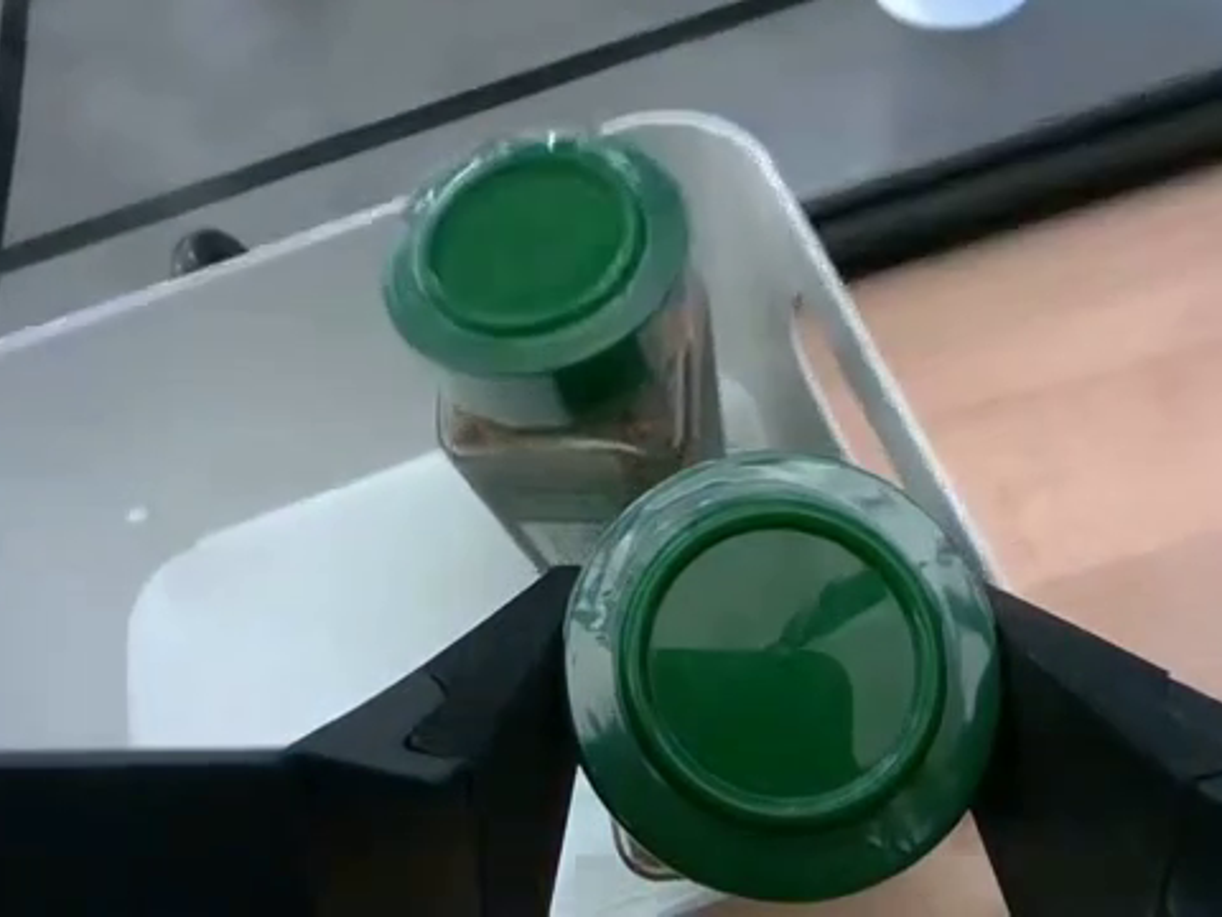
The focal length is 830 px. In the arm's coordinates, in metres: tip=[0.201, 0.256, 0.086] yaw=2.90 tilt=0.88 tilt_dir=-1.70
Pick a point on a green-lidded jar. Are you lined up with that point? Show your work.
Green-lidded jar: at (782, 668)
Spot straight below the gripper: (740, 610)
Offset right in the picture: about 0.005 m
Offset up in the picture: about -0.015 m
Picture right, in the arm's axes = (cos(yaw), sin(yaw)) = (cos(2.90), sin(2.90)) = (-0.971, 0.239)
Picture up, in the arm's axes = (-sin(yaw), cos(yaw)) = (-0.239, -0.971)
Move = offset right * picture right + offset up * picture up = 0.005 * (-0.971, 0.239) + (-0.015) * (-0.239, -0.971) = (-0.001, 0.016) m
New position = tip + move = (0.201, 0.256) + (-0.001, 0.016) = (0.200, 0.272) m
Length of the move = sqrt((-0.001)^2 + 0.016^2) = 0.016 m
Lined up (within 0.02 m)? 0.016 < 0.02, so yes
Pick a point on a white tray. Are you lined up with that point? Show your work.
White tray: at (227, 459)
Spot straight below the gripper: (740, 610)
Offset right in the picture: about -0.130 m
Offset up in the picture: about 0.066 m
Picture right, in the arm's axes = (cos(yaw), sin(yaw)) = (cos(2.90), sin(2.90)) = (-0.971, 0.239)
Picture up, in the arm's axes = (-sin(yaw), cos(yaw)) = (-0.239, -0.971)
Move = offset right * picture right + offset up * picture up = -0.130 * (-0.971, 0.239) + 0.066 * (-0.239, -0.971) = (0.110, -0.095) m
New position = tip + move = (0.201, 0.256) + (0.110, -0.095) = (0.311, 0.161) m
Length of the move = sqrt(0.110^2 + (-0.095)^2) = 0.145 m
Lined up (within 0.02 m)? 0.145 >= 0.02, so no
